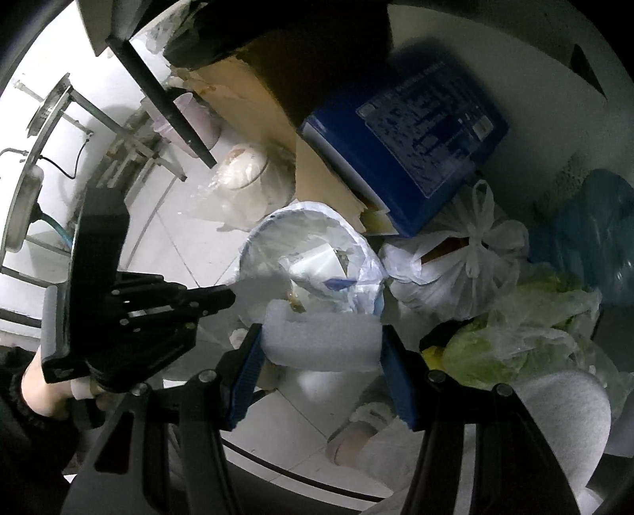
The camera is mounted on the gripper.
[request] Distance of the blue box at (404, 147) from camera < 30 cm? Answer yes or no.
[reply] yes
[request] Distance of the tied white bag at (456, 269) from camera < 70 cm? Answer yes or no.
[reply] yes
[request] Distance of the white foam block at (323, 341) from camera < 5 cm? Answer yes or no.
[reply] no
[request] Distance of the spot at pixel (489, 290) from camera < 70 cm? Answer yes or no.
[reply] yes
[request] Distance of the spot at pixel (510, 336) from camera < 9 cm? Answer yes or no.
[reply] no
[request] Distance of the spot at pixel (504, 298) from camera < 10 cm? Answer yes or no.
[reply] no
